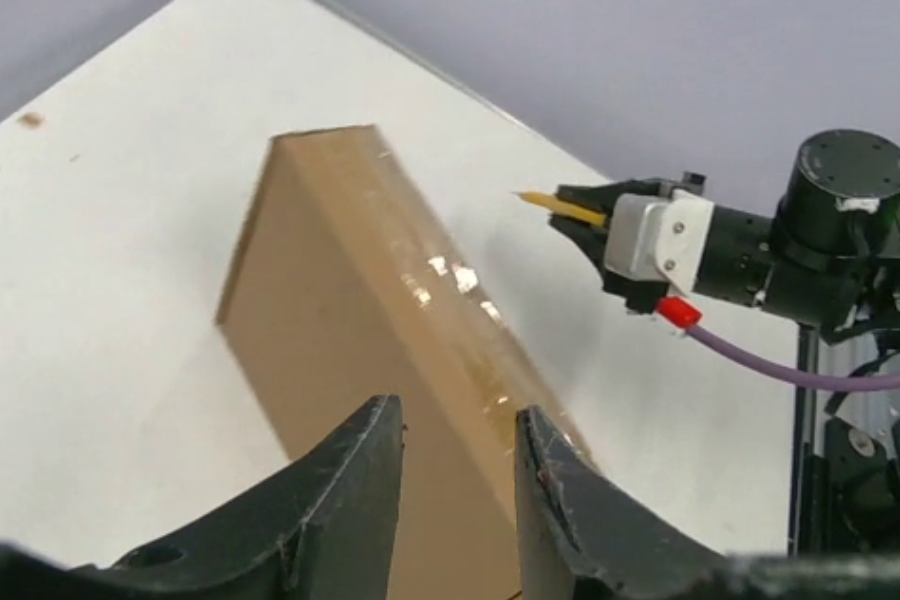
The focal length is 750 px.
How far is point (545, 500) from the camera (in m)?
0.096
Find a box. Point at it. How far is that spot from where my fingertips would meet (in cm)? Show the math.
Where the fingertips would meet: pixel (455, 419), depth ≈ 14.9 cm
Box: pixel (356, 300), depth ≈ 37.3 cm
Ahead = object depth - fingertip depth = 37.3 - 14.9 = 22.4 cm
Right of the fingertips ≈ -5.7 cm
Down from the fingertips ≈ -3.3 cm
Straight-line distance = √(ahead² + right² + down²) = √(22.4² + (-5.7)² + (-3.3)²) = 23.3 cm
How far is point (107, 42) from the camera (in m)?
0.629
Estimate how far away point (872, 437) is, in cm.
73.1
